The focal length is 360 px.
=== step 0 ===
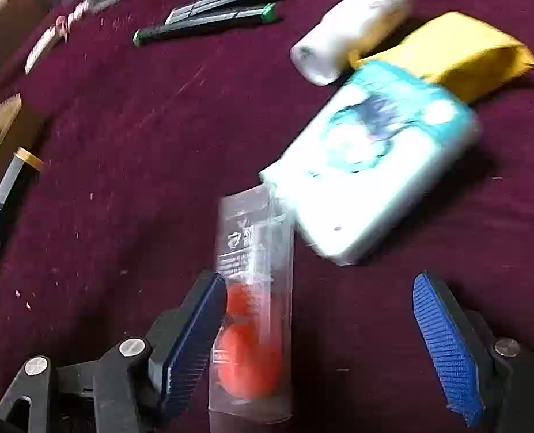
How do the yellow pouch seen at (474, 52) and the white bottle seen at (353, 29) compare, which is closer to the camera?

yellow pouch

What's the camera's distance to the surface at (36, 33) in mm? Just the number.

530

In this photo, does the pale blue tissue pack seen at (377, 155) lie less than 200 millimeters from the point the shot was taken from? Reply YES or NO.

YES

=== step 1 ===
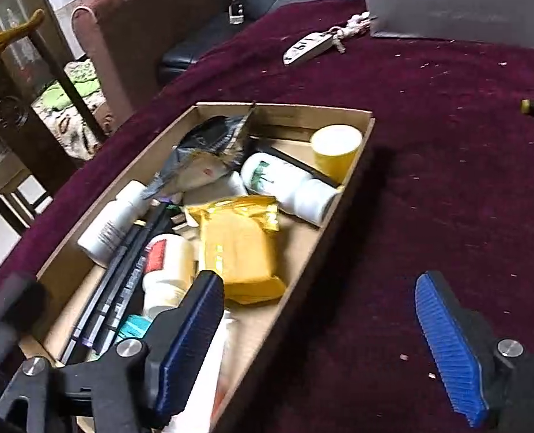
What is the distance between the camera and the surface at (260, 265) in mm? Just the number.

209

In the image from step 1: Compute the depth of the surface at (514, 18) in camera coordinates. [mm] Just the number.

311

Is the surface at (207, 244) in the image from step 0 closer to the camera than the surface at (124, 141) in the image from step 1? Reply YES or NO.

YES

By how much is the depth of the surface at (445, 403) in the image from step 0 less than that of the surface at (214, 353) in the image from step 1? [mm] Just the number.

111

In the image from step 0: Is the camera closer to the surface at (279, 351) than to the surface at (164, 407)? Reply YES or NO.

NO

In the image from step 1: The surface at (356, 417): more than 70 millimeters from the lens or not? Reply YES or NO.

YES

